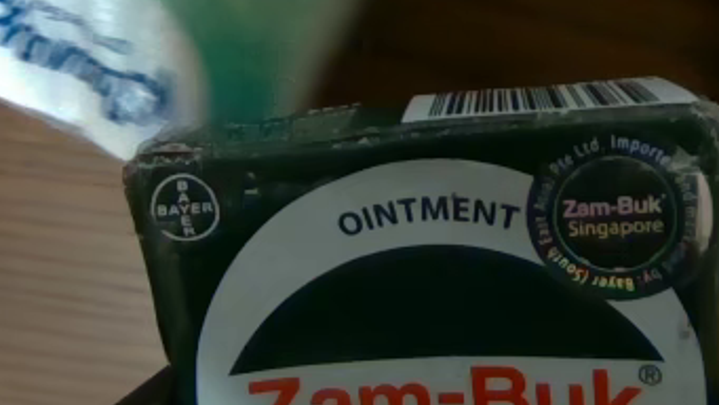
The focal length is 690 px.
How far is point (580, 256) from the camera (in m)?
0.070
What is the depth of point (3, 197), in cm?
12.8
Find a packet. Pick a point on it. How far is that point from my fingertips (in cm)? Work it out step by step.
Where the fingertips would meet: pixel (429, 393), depth ≈ 9.5 cm
Packet: pixel (437, 273), depth ≈ 7.1 cm
Ahead = object depth − fingertip depth = 7.1 − 9.5 = -2.4 cm
Right of the fingertips ≈ 0.1 cm
Down from the fingertips ≈ -2.1 cm
Total distance = √(ahead² + right² + down²) = √((-2.4)² + 0.1² + (-2.1)²) = 3.2 cm
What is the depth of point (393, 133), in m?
0.071
